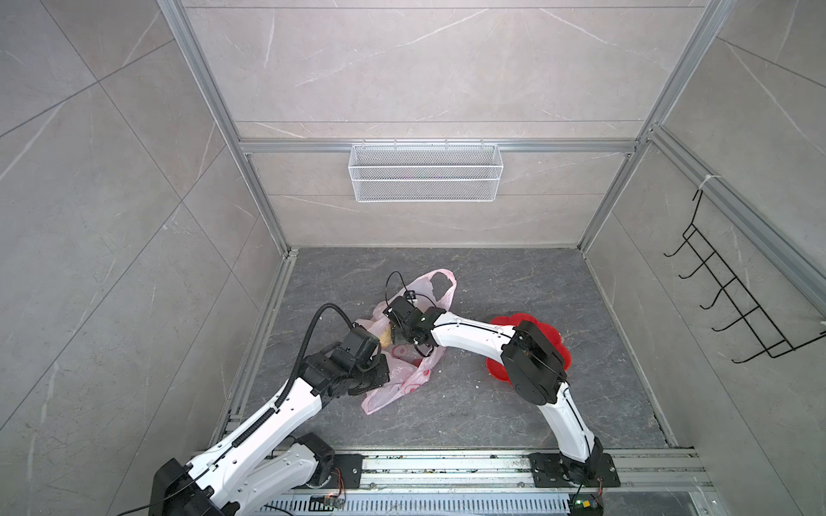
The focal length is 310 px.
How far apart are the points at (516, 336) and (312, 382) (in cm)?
36.5
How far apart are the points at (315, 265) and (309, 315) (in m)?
0.225
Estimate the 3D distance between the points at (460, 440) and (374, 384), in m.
0.295
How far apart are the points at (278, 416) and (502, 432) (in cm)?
57.6
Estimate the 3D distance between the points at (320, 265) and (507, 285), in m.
0.690
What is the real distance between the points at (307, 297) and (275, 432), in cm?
66.6
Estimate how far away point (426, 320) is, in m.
0.695
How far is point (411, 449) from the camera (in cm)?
80.0
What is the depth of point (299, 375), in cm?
52.5
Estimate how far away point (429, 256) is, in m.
1.209
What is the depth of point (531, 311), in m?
1.053
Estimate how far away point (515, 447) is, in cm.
79.5
